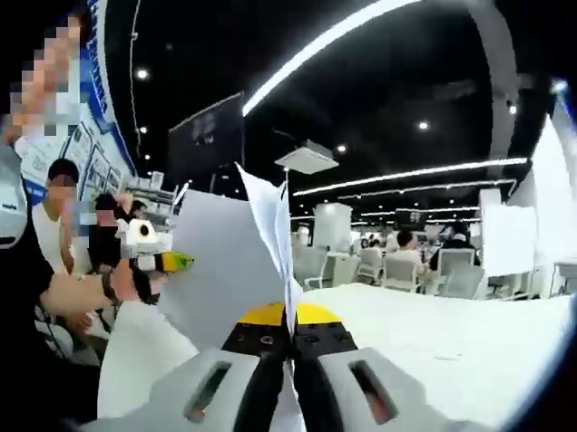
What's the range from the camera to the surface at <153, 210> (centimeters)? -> 387 centimeters
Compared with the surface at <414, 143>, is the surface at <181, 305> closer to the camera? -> Yes
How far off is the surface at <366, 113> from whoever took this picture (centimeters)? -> 241 centimeters
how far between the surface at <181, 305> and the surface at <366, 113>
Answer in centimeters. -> 305 centimeters
